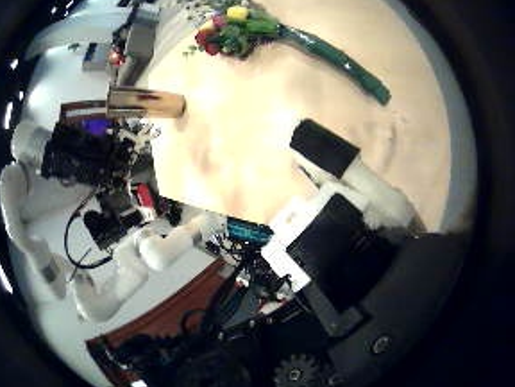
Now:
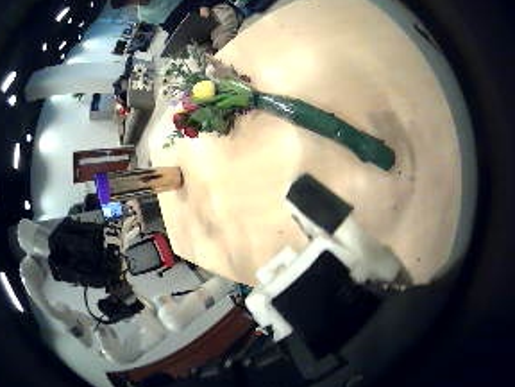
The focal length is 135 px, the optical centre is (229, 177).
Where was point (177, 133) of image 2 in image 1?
[198, 48]
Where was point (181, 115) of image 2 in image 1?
[207, 31]
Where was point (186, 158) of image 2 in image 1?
[194, 83]
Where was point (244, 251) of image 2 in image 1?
[242, 177]
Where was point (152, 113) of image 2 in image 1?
[149, 63]
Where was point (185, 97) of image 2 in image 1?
[216, 17]
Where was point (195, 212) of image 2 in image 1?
[193, 141]
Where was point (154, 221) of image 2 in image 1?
[138, 174]
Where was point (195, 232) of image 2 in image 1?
[189, 163]
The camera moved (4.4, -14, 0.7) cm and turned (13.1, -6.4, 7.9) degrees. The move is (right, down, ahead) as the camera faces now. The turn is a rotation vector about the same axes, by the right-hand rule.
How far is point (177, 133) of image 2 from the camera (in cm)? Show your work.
Same point in image 1: (198, 48)
Lens distortion: too large to triangulate
Depth by eye ~ 32.3 cm
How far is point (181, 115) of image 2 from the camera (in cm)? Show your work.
Same point in image 1: (207, 31)
Lens distortion: too large to triangulate
Depth by eye ~ 29.9 cm
